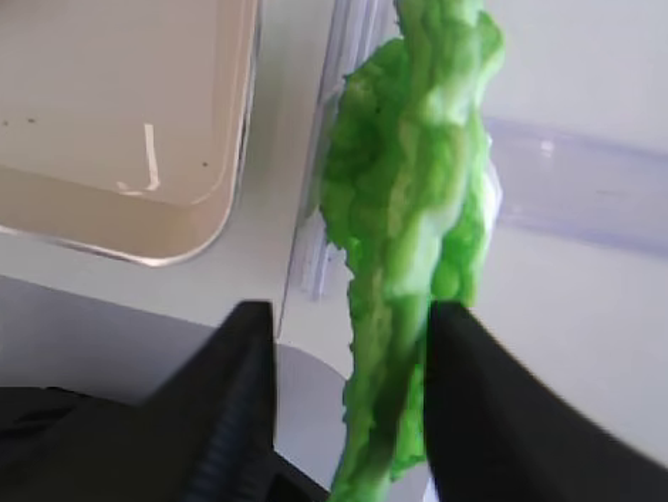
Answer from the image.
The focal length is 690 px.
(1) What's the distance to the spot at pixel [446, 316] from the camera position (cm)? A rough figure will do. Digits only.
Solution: 11
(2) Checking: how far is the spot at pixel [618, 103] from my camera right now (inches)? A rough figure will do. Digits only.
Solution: 8
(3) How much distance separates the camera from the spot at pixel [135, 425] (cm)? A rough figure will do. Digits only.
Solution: 8
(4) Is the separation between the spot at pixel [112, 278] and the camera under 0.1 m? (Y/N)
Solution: N.
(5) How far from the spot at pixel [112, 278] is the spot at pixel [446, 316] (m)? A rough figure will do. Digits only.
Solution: 0.18
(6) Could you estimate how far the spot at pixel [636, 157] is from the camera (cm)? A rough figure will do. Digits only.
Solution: 21
